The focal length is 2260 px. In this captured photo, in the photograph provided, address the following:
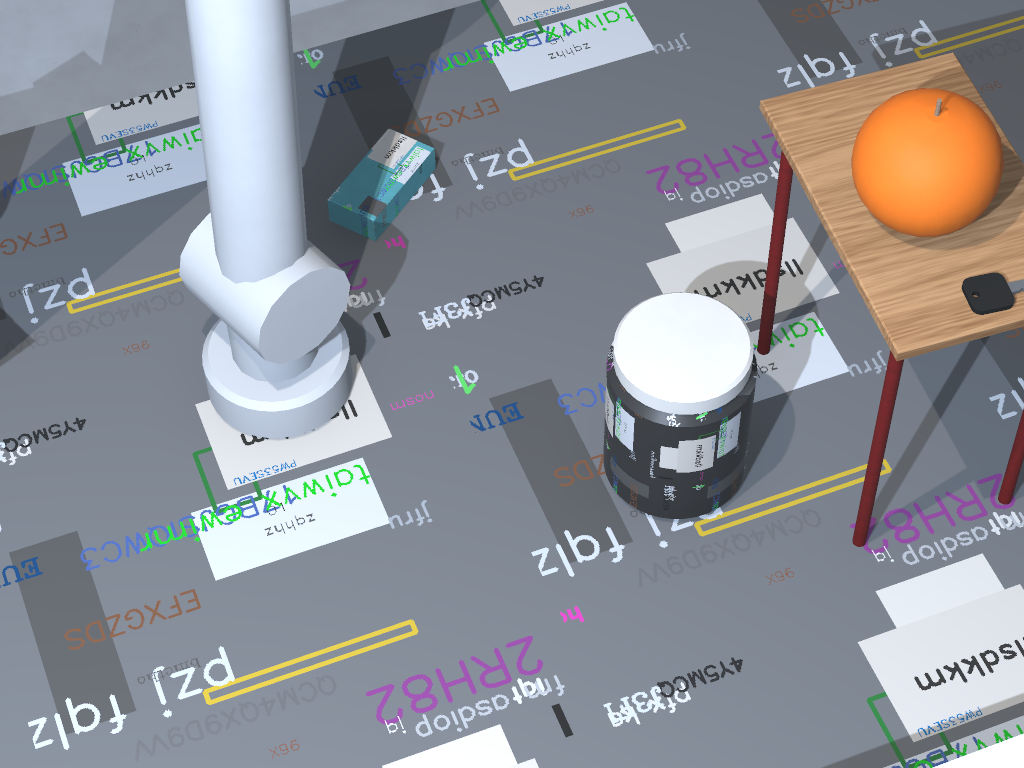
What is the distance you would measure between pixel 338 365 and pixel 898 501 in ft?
1.115

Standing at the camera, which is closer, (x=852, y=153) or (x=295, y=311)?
(x=852, y=153)

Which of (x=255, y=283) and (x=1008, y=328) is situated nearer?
(x=1008, y=328)

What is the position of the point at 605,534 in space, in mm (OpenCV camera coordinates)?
(54, 87, 1312)

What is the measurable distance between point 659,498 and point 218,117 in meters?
0.337

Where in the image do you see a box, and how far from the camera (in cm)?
(381,184), 144.8 cm

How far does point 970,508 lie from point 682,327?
0.698 feet

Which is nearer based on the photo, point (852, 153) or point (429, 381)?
point (852, 153)

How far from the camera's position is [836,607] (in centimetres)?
128.1

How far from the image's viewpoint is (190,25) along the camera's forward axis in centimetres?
113.5

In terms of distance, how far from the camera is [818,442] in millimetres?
1349

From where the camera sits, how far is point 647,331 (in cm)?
125.2

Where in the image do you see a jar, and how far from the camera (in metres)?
(678,405), 1.227 metres

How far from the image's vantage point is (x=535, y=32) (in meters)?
1.560

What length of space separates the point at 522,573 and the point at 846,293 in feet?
0.949

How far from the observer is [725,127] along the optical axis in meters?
1.504

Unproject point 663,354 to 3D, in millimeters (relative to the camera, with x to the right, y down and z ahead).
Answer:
(83, -16, 1242)

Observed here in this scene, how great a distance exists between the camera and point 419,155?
1.463 metres

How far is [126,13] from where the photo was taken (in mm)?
2804
